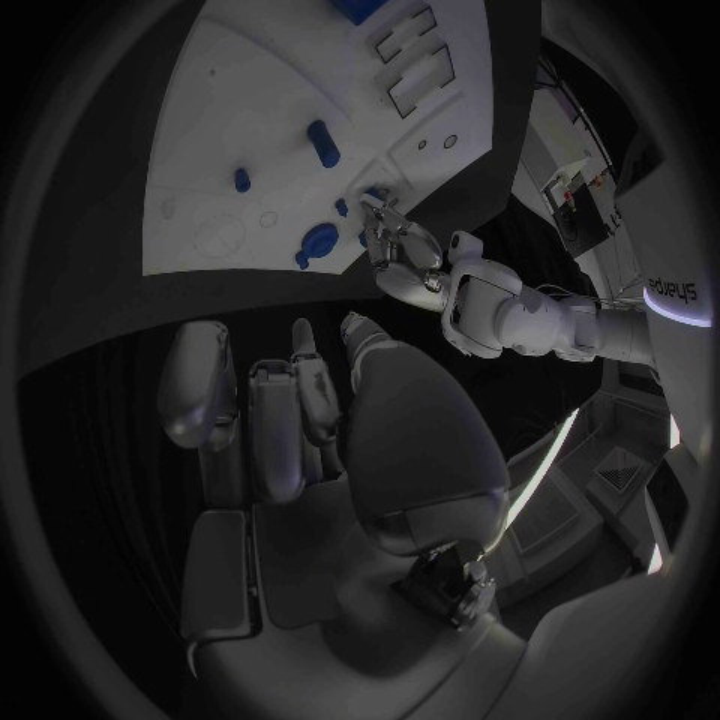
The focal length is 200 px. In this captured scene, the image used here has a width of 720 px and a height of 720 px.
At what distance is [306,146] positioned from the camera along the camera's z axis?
0.457 ft

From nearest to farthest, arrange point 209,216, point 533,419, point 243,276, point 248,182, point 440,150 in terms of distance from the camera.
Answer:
1. point 248,182
2. point 209,216
3. point 440,150
4. point 243,276
5. point 533,419

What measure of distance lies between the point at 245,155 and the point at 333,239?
192mm

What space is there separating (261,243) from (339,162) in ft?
0.441

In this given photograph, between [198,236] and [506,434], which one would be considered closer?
[198,236]

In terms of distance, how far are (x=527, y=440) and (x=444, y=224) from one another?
3.737ft

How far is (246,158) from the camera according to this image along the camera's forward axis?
0.397 feet

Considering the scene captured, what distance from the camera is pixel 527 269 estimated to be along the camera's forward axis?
0.931 meters

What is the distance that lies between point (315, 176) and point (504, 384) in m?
1.134

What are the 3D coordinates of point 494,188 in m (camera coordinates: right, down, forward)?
(0.344, -0.342, 0.357)

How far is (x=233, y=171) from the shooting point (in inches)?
4.88

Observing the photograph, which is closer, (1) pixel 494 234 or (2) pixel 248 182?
(2) pixel 248 182

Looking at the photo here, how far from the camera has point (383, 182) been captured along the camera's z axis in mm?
235

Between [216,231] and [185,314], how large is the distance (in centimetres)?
16.6

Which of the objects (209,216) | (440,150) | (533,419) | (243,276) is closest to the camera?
(209,216)

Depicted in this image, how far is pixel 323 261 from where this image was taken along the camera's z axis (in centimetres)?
37.6

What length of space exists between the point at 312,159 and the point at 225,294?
0.237 metres

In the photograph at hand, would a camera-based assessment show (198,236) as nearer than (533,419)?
Yes

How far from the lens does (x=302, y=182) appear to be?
17.5 cm

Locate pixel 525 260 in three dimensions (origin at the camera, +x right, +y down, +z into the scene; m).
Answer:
(1.066, -0.501, 0.928)

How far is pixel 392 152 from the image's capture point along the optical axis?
19.4 centimetres

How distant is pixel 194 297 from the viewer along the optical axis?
0.817 feet

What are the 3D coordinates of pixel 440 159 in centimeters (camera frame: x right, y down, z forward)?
(12.7, -24.0, 22.7)
